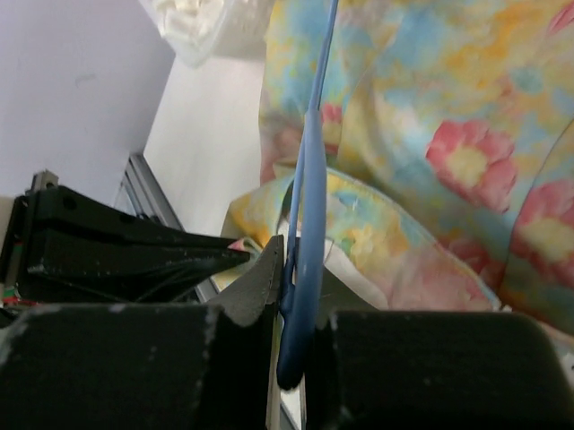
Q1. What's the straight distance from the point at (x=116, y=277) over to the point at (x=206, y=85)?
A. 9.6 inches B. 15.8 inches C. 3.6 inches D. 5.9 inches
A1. B

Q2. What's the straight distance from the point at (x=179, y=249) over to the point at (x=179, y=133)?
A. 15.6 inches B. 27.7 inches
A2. A

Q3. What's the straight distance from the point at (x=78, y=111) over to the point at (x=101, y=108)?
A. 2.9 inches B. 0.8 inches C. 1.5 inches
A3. C

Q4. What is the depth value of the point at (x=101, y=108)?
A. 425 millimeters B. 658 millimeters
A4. B

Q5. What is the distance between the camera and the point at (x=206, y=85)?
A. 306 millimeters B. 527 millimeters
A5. B

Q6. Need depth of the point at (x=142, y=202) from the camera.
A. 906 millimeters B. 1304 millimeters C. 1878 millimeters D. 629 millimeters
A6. D

